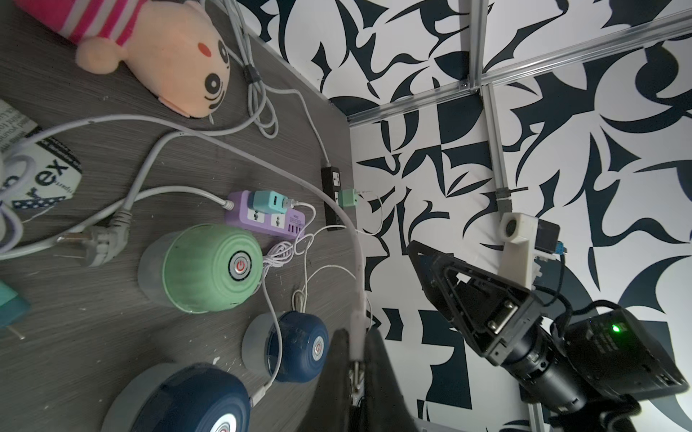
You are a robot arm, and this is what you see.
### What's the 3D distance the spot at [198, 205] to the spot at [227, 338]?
roughly 18.5 centimetres

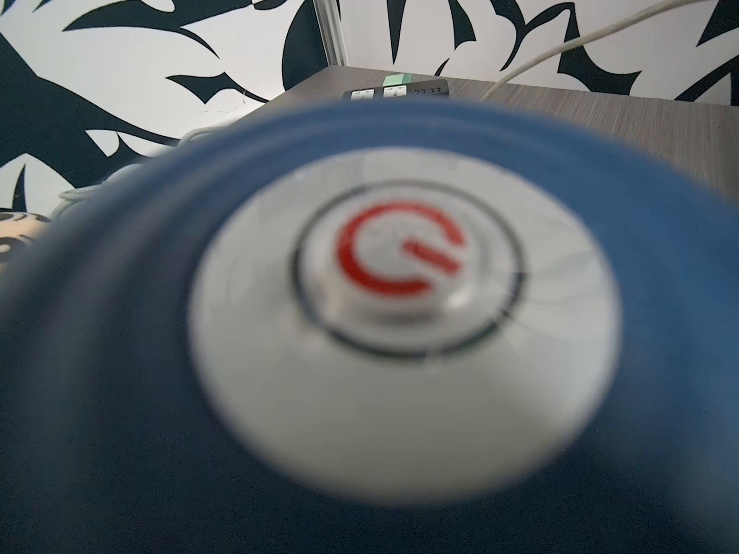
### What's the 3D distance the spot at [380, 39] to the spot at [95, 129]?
roughly 51.4 centimetres

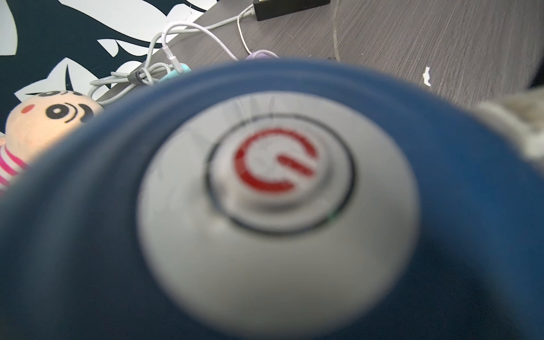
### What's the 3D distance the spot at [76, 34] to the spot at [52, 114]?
roughly 27.0 centimetres

